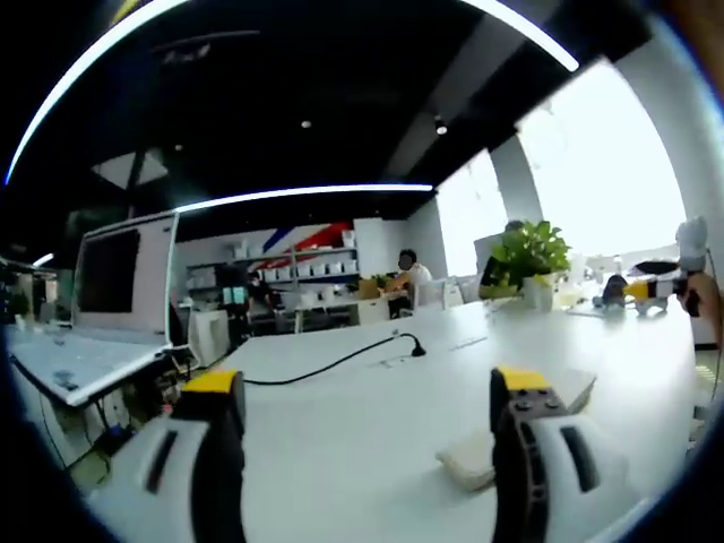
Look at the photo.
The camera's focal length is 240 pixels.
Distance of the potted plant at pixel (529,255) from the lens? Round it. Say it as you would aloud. Seventy-nine centimetres
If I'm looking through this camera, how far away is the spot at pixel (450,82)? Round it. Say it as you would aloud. One hundred seventy-two centimetres
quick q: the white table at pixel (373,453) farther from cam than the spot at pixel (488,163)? No
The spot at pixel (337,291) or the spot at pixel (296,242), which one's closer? The spot at pixel (337,291)
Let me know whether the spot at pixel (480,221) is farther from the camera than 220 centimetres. Yes
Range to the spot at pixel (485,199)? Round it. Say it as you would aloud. Three hundred five centimetres
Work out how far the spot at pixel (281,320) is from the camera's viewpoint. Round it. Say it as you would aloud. Three hundred fifty-seven centimetres
